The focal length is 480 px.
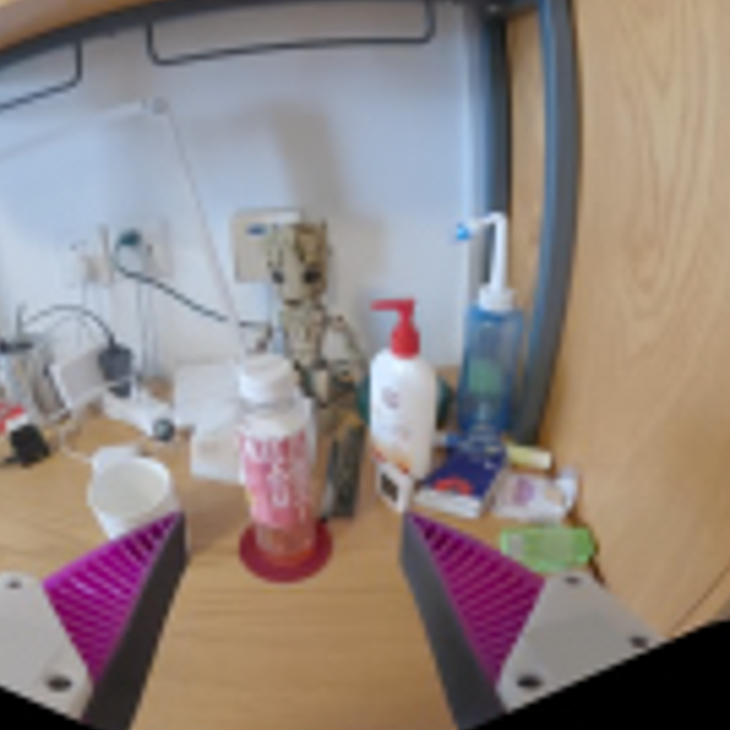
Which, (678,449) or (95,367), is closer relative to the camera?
(678,449)

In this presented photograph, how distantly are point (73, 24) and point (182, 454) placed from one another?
0.506 meters

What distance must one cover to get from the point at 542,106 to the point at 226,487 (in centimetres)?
52.8

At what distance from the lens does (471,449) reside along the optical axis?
19.90 inches

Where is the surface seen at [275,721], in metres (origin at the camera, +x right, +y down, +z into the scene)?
(-0.051, 0.263, 0.269)

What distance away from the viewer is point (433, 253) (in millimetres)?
632

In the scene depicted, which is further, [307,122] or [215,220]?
[215,220]

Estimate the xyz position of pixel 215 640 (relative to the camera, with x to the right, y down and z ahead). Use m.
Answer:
(-0.111, 0.227, 0.327)

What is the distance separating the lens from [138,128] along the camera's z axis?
499mm

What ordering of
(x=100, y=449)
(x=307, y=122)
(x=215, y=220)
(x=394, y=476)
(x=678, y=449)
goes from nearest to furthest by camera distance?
1. (x=678, y=449)
2. (x=394, y=476)
3. (x=100, y=449)
4. (x=307, y=122)
5. (x=215, y=220)

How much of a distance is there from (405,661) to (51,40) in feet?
2.192

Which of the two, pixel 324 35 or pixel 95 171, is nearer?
pixel 324 35

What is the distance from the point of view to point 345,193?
1.902ft

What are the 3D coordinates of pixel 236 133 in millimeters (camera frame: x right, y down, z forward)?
(-151, -286, 524)

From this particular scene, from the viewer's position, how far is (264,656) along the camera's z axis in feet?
1.047

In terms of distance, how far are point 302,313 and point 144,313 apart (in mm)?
279

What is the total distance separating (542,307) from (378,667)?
1.166 ft

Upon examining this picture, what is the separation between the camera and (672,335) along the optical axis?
0.289m

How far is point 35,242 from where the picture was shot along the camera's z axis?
54.9cm

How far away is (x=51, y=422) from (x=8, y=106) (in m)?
0.418

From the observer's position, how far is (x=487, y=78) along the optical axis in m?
0.473

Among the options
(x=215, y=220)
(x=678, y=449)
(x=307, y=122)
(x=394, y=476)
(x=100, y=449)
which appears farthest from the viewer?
(x=215, y=220)

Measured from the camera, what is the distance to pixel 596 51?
0.970 ft
